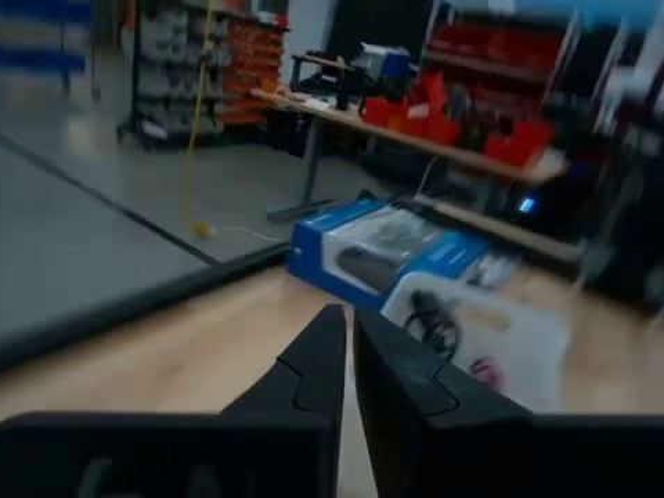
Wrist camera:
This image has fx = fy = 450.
> How much farther into the scene does the spot at (x=266, y=116) lie than the spot at (x=603, y=111)? Report lengths in feet.
8.8 feet
> Checking: how far is the spot at (x=245, y=332) from the spot at (x=603, y=111)? Report lengths in feet.
7.7 feet
> Identify the one closer to the camera: the spot at (x=530, y=64) or the spot at (x=155, y=266).
the spot at (x=155, y=266)
> So how much further back is the spot at (x=527, y=28) than the spot at (x=245, y=332), then? Report lengths in feet.
11.2 feet
> The spot at (x=530, y=64) to the spot at (x=527, y=28), how far? Report lengths in feet.
1.0 feet
> What depth would a depth sensor at the camera report for the spot at (x=401, y=114)? Report lengths in feet.
8.0 feet
> Measure the spot at (x=155, y=266) to the spot at (x=266, y=116), straight line. Report lengths in feet.
9.9 feet
